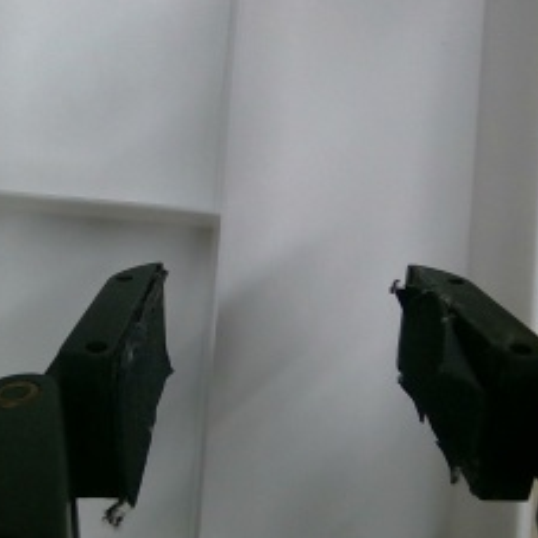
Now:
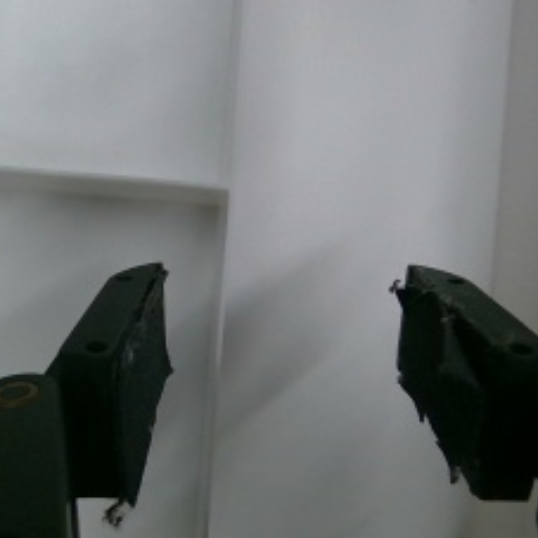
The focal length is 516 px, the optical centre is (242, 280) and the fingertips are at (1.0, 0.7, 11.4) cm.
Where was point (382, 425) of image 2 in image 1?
[368, 426]
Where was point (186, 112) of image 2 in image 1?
[182, 140]
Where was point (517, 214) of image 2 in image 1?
[488, 230]
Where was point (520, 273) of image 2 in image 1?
[491, 284]
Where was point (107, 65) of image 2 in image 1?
[110, 97]
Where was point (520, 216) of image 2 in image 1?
[490, 232]
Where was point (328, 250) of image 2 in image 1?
[314, 257]
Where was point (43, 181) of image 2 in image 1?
[51, 205]
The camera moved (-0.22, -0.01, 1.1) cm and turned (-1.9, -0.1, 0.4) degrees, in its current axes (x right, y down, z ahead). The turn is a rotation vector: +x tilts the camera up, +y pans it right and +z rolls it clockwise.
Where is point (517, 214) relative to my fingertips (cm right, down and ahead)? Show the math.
In image 1: (488, 230)
Lens distortion: small
Corrected for the turn = (488, 230) rotated by (1.9, 0.1, -0.4) degrees = (490, 211)
Shift in x = 490 - 517 = -27 px
Pixels from centre = 490 - 242 = 248 px
Depth = (focal length · move right - pixels from centre · move ahead) / shift = (516 · (-0.22) - 248 · 1.1) / (-27) = (-113.52 - 272.8) / (-27) = -386.32 / (-27) = 14.3 cm
Right of the camera = (x - centre x) · depth / focal length = (517 - 242) · 14.3 / 516 = 7.6 cm
Down from the camera = (y - centre y) · depth / focal length = (214 - 280) · 14.3 / 516 = -1.8 cm
From the fingertips = (right, down, depth) - fingertips = (7.6, -1.8, 14.3) - (1.0, 0.7, 11.4) = (6.6, -2.5, 2.9) cm
If I closed now, would that point be between the fingertips? no
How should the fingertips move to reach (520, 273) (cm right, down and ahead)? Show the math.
In image 1: (491, 284)
Lens distortion: small
Corrected for the turn = (491, 284) rotated by (1.9, 0.1, -0.4) degrees = (492, 265)
Shift in x = 492 - 520 = -28 px
Pixels from centre = 492 - 242 = 250 px
Depth = (focal length · move right - pixels from centre · move ahead) / shift = (516 · (-0.22) - 250 · 1.1) / (-28) = (-113.52 - 275) / (-28) = -388.52 / (-28) = 13.9 cm
Right of the camera = (x - centre x) · depth / focal length = (520 - 242) · 13.9 / 516 = 7.5 cm
Down from the camera = (y - centre y) · depth / focal length = (273 - 280) · 13.9 / 516 = -0.2 cm
From the fingertips = (right, down, depth) - fingertips = (7.5, -0.2, 13.9) - (1.0, 0.7, 11.4) = (6.5, -0.9, 2.5) cm
If I closed now, would that point be between the fingertips? no
